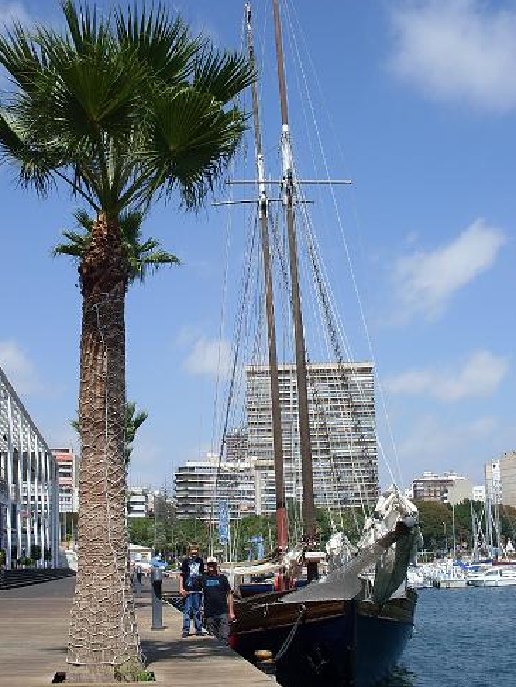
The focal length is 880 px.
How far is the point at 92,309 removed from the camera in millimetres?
10916

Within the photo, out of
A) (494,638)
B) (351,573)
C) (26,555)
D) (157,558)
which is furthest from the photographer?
(26,555)

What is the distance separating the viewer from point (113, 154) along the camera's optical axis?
11134mm

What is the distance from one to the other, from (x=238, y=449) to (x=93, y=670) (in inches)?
1111

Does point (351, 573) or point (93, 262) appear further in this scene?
point (351, 573)

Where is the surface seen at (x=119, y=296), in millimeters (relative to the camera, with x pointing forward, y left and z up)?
(10936, 1738, 592)

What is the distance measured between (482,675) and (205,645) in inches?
385

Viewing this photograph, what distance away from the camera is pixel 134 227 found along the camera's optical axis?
49.5 feet

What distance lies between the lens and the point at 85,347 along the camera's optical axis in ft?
35.9

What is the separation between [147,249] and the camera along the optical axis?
91.8 feet

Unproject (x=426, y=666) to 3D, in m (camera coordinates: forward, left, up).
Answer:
(22.38, -4.29, -8.24)

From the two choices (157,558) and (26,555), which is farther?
(26,555)

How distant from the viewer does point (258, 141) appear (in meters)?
31.3

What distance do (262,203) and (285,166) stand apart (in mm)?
3200

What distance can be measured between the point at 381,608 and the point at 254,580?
16099 mm

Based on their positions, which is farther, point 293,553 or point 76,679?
point 293,553

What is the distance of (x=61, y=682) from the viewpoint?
993 cm

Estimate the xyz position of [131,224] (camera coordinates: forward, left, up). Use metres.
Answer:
(14.79, 2.14, 2.02)

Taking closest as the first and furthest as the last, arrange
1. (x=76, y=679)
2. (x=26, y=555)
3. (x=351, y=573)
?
(x=76, y=679) < (x=351, y=573) < (x=26, y=555)

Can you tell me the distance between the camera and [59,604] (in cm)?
2665

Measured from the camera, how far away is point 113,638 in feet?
32.9

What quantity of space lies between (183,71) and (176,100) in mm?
1093

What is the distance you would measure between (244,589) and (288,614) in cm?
723
